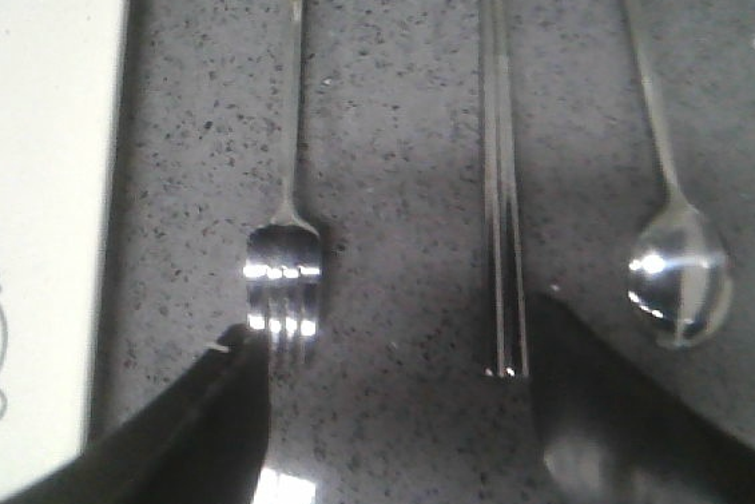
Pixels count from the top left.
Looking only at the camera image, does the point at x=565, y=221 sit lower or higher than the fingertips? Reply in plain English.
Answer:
The point at x=565, y=221 is higher in the camera image.
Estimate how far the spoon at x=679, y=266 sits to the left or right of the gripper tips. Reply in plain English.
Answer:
The left/right displacement of the spoon at x=679, y=266 relative to the tool tip is 9.8 centimeters to the right.
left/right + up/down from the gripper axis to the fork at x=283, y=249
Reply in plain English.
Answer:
The in-plane displacement from the gripper axis to the fork at x=283, y=249 amounts to 4.1 centimeters to the left and 2.8 centimeters down.
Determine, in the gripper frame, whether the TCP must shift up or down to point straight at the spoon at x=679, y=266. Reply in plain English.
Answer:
In the gripper's frame, the vertical direction toward the spoon at x=679, y=266 is down.
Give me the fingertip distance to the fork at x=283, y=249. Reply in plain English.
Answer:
From the end effector fingertips to the fork at x=283, y=249 it is 11.7 centimeters.
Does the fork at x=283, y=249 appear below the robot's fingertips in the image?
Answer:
No.
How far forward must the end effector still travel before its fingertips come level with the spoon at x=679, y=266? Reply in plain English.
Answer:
Projected onto the approach axis, the distance from the fingertips to the spoon at x=679, y=266 comes to 11.3 centimeters.
